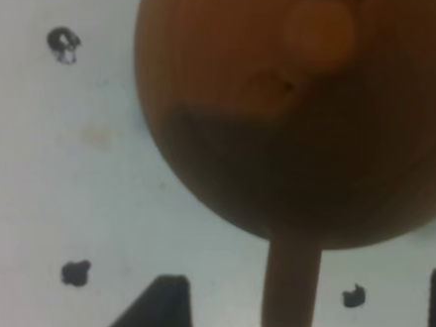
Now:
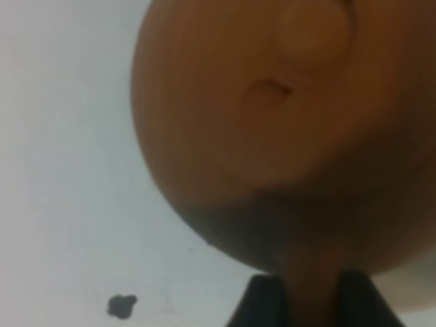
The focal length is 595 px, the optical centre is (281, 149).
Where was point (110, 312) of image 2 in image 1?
[64, 281]
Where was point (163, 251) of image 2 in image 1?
[109, 209]
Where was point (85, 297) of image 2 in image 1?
[37, 270]
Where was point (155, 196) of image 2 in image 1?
[90, 152]
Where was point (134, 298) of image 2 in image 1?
[87, 264]
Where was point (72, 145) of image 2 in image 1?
out of view
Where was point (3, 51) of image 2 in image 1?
out of view
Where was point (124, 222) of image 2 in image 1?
[62, 185]
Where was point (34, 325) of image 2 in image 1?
out of view
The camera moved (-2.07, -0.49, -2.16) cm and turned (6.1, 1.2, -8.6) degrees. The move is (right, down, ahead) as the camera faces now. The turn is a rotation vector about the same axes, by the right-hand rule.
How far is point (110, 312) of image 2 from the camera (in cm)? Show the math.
Match in image 1: (64, 281)
Lens distortion: small
With the camera's turn undone = (64, 281) rotated by (-6.1, -1.2, 8.6) degrees = (21, 314)
Disparity in x = 21 - 110 = -89 px
Pixels from centre = 21 - 281 = -260 px
Depth = (focal length * move right - pixels from centre * move ahead) / disparity = (595 * (-2.07) - (-260) * (-2.16)) / (-89) = (-1231.65 - 561.6) / (-89) = -1793.25 / (-89) = 20.1 cm
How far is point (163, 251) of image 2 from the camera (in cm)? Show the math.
Match in image 1: (109, 209)
Lens distortion: small
With the camera's turn undone = (109, 209) rotated by (-6.1, -1.2, 8.6) degrees = (81, 246)
Disparity in x = 81 - 163 = -82 px
Pixels from centre = 81 - 281 = -200 px
Depth = (focal length * move right - pixels from centre * move ahead) / disparity = (595 * (-2.07) - (-200) * (-2.16)) / (-82) = (-1231.65 - 432) / (-82) = -1663.65 / (-82) = 20.3 cm
